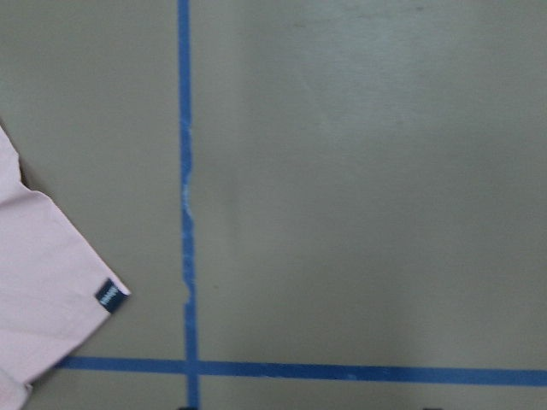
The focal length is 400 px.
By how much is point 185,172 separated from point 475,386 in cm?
24.5

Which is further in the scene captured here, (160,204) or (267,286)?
(160,204)

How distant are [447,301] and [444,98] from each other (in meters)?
0.14

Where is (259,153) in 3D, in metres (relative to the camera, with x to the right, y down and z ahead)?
(-0.011, -0.037, 0.289)

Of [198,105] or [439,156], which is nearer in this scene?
[439,156]

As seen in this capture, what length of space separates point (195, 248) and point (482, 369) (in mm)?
208

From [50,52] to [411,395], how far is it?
0.38 metres

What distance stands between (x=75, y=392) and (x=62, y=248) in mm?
111

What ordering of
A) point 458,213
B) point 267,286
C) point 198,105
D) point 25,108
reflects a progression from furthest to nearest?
point 25,108
point 198,105
point 267,286
point 458,213

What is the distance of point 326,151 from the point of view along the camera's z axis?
279 mm

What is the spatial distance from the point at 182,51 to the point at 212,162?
0.09 metres

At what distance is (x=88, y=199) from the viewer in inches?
12.39

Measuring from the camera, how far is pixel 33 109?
33.2 centimetres

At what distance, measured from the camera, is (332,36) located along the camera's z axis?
0.28m

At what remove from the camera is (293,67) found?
28.9cm

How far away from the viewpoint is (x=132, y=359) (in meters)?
0.30

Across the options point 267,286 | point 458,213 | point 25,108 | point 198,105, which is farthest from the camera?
point 25,108

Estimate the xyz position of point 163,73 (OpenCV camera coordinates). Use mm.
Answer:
(-87, -102, 310)

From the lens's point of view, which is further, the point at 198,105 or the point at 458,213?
the point at 198,105

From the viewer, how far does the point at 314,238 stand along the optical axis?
27.6cm

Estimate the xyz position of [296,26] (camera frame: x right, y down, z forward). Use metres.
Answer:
(0.016, -0.130, 0.291)

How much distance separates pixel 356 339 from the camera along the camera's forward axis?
10.47 inches

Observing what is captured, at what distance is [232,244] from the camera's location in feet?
0.94
